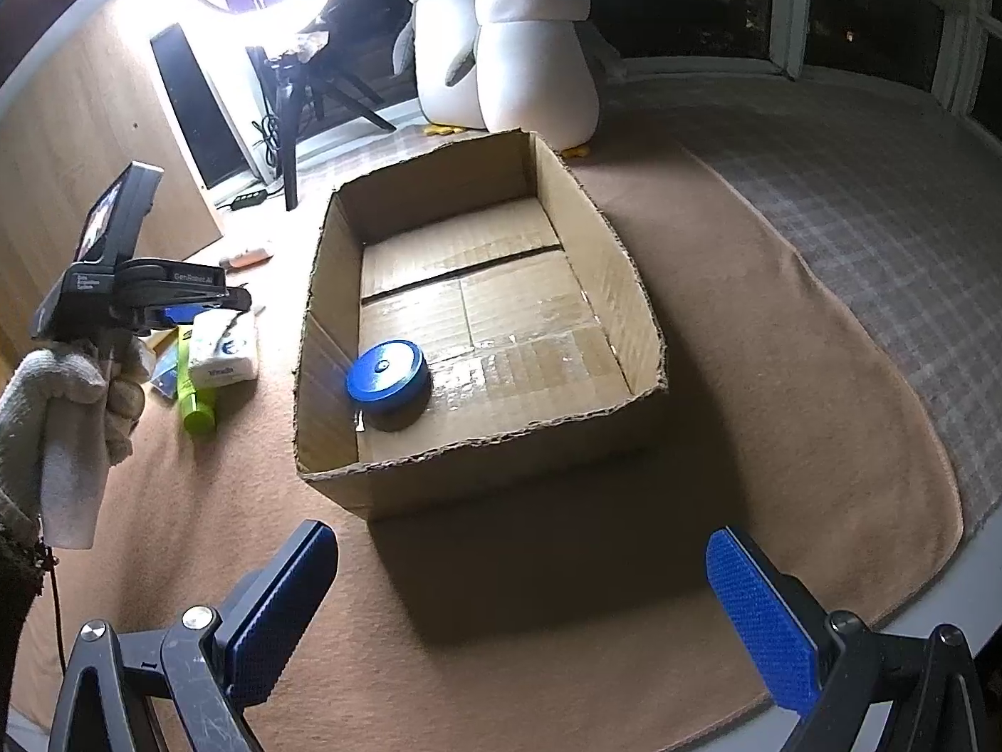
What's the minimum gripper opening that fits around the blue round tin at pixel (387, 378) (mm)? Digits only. 50
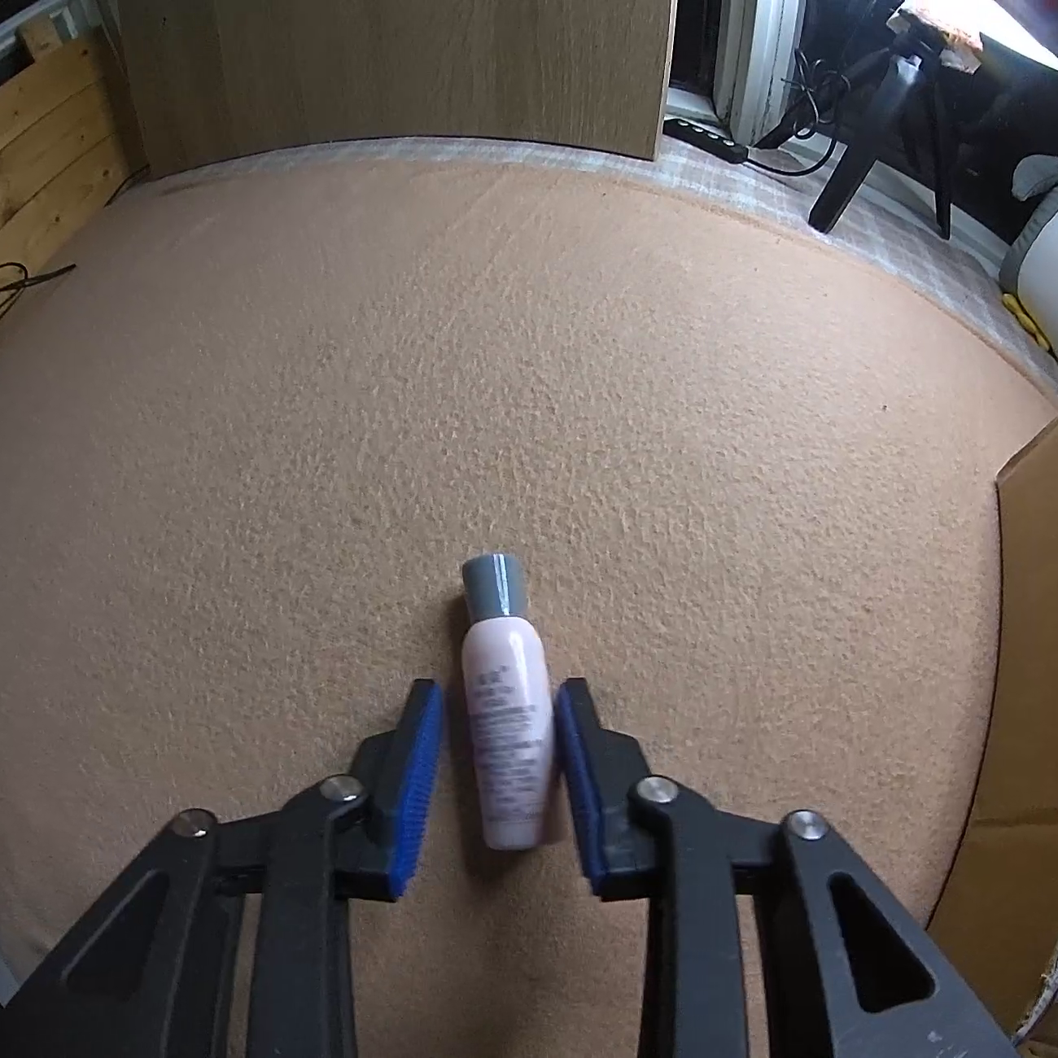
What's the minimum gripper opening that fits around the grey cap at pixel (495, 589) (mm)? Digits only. 15
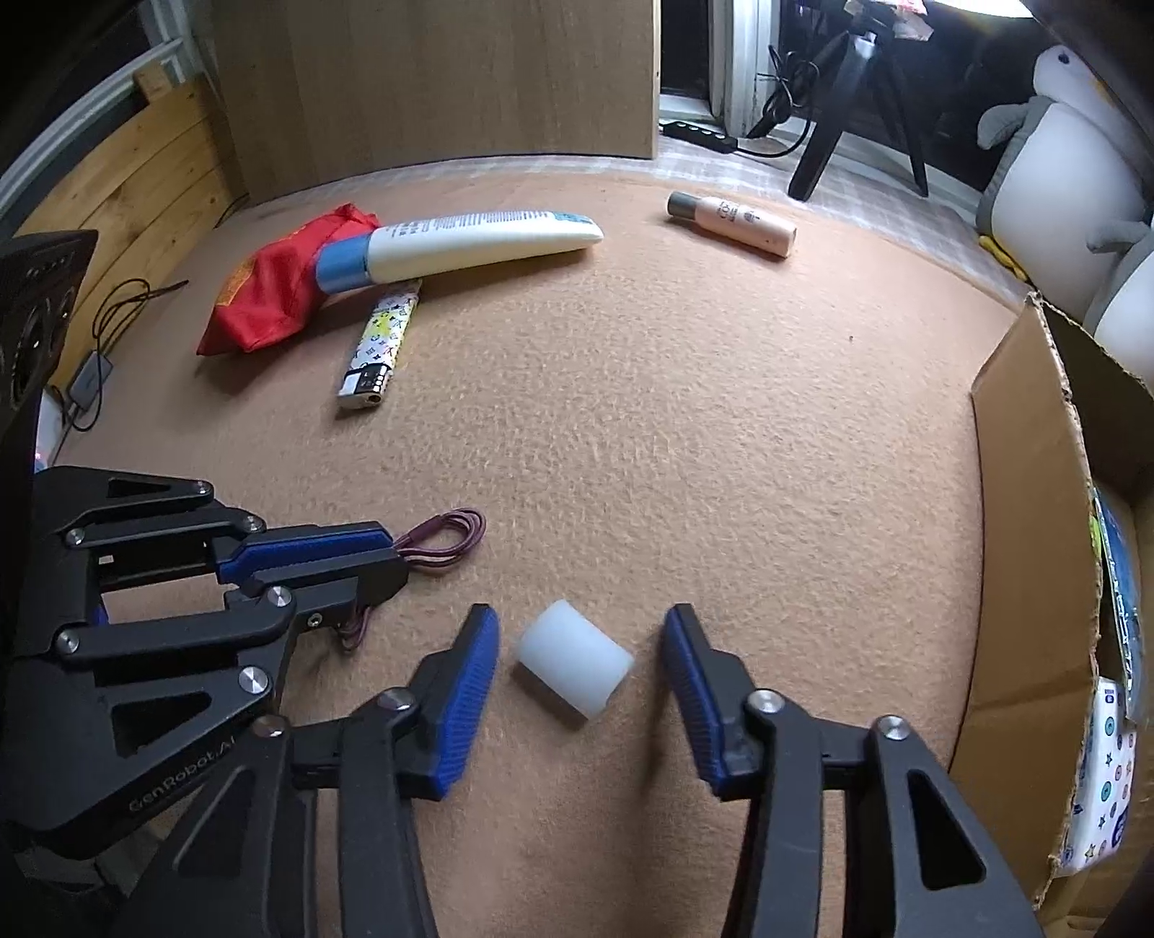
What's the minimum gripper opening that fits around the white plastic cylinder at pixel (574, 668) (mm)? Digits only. 29
